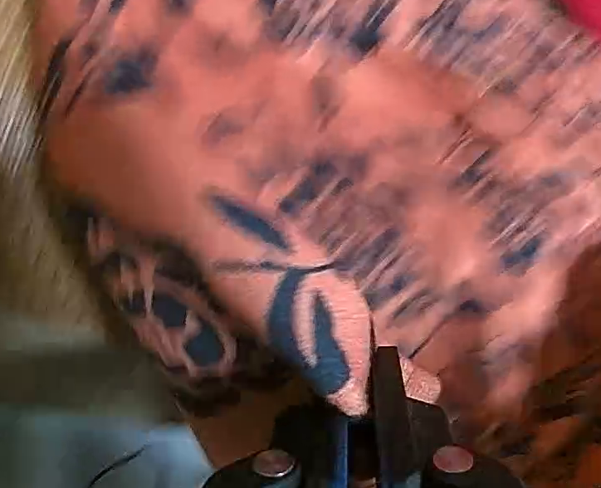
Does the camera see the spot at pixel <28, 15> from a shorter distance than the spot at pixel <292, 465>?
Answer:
No.
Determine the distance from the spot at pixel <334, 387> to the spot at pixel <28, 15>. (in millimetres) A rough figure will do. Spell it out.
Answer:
Two hundred sixteen millimetres.
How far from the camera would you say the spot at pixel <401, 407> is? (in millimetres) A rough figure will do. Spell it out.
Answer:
Ninety-five millimetres.
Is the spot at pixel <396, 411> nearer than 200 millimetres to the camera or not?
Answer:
Yes.
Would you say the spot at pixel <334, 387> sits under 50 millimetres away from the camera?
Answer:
No.
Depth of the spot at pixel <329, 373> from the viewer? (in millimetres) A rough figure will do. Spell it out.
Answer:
One hundred one millimetres.
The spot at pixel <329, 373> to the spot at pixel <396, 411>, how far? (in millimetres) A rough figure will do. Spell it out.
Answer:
Fifteen millimetres.
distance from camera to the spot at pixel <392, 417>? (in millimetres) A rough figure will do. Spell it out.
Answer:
Ninety-three millimetres.
